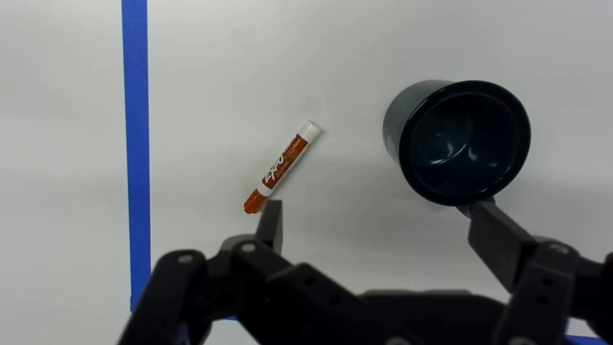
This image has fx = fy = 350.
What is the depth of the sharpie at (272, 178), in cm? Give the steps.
Physical size ≈ 12.1 cm
Edge pixels: (245, 212), (316, 124)
Size in the image = √((316 - 245)² + (212 - 124)²) = 113 px
Depth = focal length × physical size / size in the image = 350 × 12.1 / 113 = 37.5 cm
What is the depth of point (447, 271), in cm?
41.7
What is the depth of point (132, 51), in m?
0.339
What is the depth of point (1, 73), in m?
0.346
